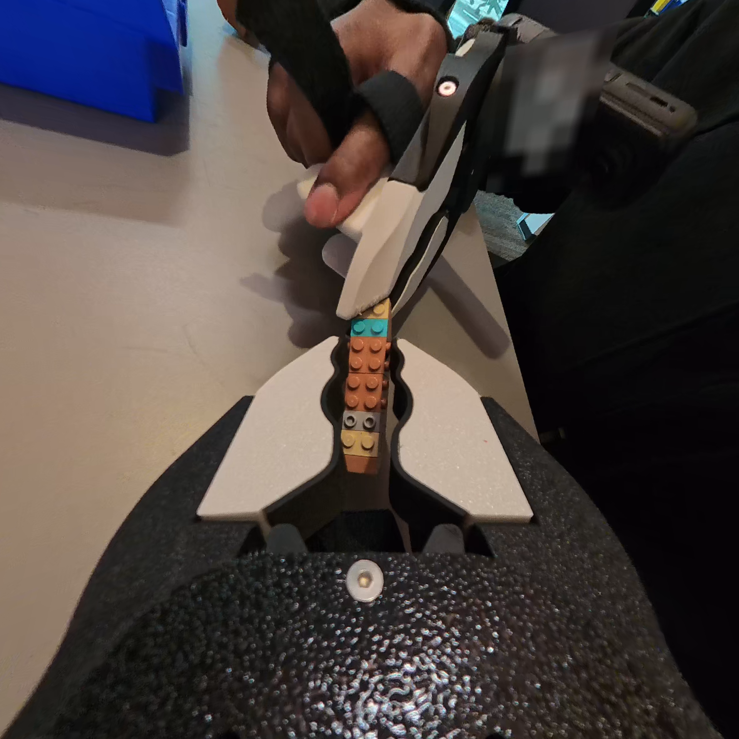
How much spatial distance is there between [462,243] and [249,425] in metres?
0.283

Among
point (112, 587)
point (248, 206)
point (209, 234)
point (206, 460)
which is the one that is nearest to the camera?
point (112, 587)

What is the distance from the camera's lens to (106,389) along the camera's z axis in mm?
134

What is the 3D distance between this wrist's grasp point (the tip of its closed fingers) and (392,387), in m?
0.057

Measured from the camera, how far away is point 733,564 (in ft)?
0.482

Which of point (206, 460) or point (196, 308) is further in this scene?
point (196, 308)

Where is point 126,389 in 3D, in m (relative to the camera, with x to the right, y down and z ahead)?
(-0.108, 0.009, 0.137)

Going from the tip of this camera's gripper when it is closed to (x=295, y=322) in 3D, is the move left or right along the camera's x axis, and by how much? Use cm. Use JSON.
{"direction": "left", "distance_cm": 4.4}

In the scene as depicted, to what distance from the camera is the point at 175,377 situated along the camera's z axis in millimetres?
147

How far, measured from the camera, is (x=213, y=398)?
0.150 m

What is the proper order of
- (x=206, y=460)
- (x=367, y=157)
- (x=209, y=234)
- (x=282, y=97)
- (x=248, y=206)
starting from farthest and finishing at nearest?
(x=248, y=206) > (x=209, y=234) > (x=282, y=97) > (x=367, y=157) > (x=206, y=460)

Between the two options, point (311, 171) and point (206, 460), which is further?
point (311, 171)

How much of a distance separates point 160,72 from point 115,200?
3.28 inches

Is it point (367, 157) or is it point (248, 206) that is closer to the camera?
point (367, 157)

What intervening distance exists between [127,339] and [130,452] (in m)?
0.054

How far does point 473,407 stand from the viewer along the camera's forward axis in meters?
0.090

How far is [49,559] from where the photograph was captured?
0.106 m

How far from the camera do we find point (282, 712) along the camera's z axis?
3.7 centimetres

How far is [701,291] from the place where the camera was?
16.9cm

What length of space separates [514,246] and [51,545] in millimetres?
2200

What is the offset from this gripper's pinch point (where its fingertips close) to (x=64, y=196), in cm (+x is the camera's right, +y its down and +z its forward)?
(-16.0, -8.0, 2.1)

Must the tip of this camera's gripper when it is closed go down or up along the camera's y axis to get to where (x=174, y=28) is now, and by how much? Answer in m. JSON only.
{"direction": "up", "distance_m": 0.189}

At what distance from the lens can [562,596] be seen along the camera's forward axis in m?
0.050

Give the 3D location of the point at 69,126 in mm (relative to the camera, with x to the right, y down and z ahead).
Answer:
(-178, -144, 184)

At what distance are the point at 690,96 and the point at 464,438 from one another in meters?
0.295

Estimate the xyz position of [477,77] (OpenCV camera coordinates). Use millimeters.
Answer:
(41, -110, 117)

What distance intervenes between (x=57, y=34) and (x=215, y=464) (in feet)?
0.827
